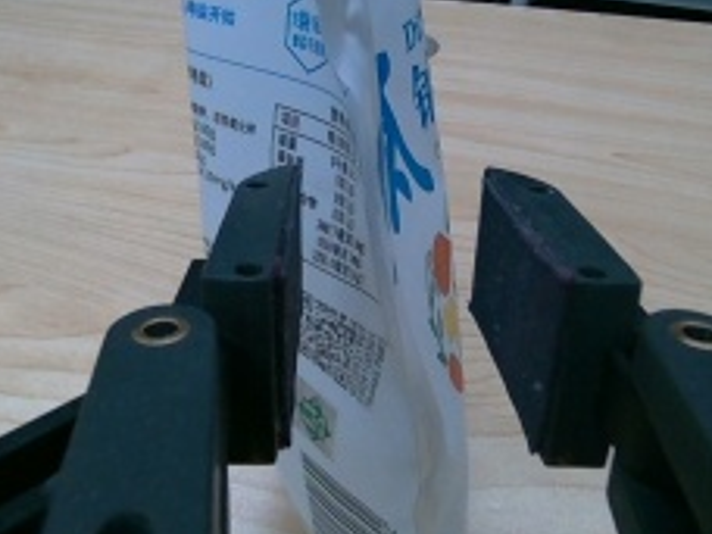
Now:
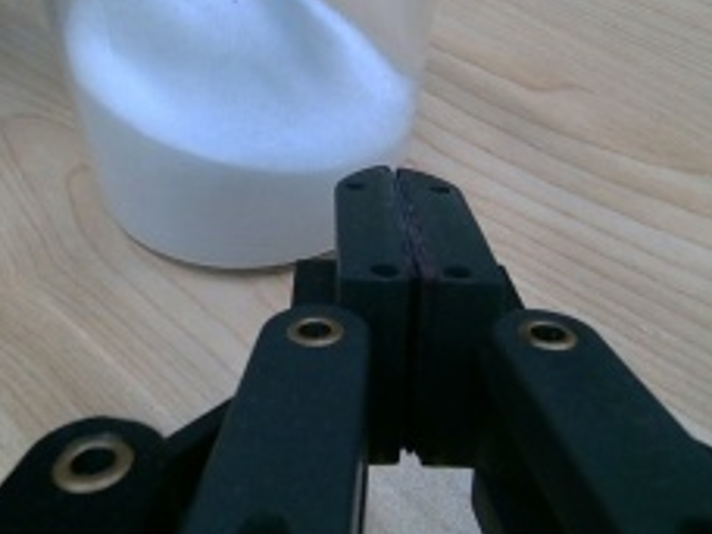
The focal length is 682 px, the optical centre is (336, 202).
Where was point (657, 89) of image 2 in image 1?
[84, 266]
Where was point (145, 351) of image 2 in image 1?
out of view
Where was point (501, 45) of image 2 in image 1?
out of view
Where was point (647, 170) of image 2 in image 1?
[45, 344]
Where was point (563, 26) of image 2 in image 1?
[26, 231]
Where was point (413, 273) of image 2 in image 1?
on the gripper
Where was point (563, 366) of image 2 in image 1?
on the gripper
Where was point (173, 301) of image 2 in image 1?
out of view
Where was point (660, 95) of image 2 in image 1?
[86, 270]
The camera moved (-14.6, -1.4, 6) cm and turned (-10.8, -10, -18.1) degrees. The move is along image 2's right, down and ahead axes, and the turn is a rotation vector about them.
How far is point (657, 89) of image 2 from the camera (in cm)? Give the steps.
Same point in image 1: (84, 266)
Lens distortion: small
Without the rotation = (84, 266) rotated by (10.8, 10, 18.1) degrees = (222, 79)
Parallax in x = 222 - 657 = -435 px
Pixels from centre = 222 - 336 = -114 px
Depth = (focal length · move right - pixels from centre · move ahead) / parallax = (682 · (-14.6) - (-114) · 6) / (-435) = (-9957.2 - (-684)) / (-435) = -9273.2 / (-435) = 21.3 cm
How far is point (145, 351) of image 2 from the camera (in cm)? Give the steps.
Same point in image 1: out of view, so can't triangulate
Estimated depth ≈ 13.7 cm
